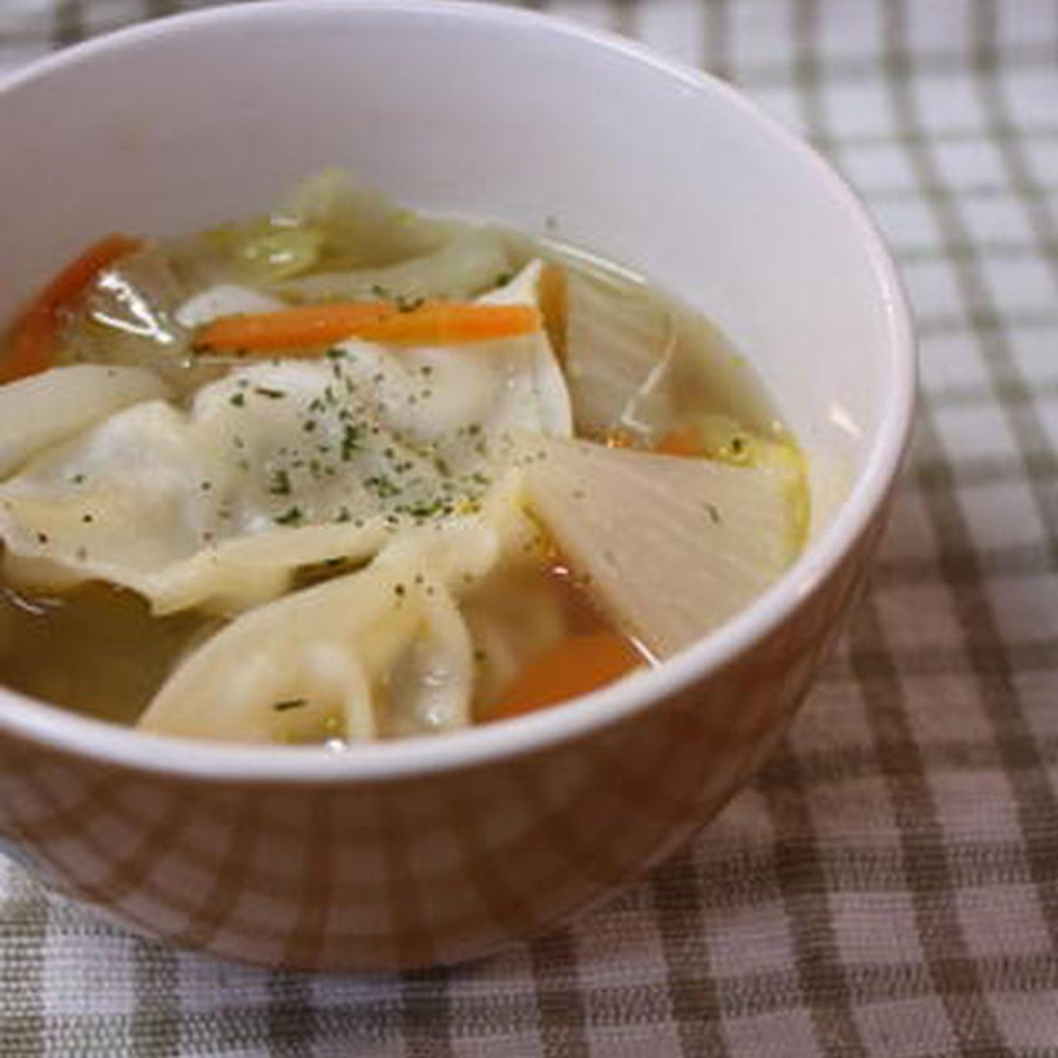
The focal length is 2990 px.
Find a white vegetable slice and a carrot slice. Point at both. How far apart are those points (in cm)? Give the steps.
White vegetable slice: at (662, 534), depth ≈ 36.9 cm
Carrot slice: at (369, 324), depth ≈ 40.4 cm
Gap in the image plane ≈ 4.7 cm
Depth gap = 40.4 − 36.9 = 3.5 cm
Distance = √(gap in the image plane² + depth gap²) = √(4.7² + 3.5²) = 5.9 cm
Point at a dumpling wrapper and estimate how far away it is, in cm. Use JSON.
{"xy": [351, 645], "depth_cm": 35.4}
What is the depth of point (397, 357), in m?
0.400
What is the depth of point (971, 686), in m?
0.410
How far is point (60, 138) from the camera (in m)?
0.404
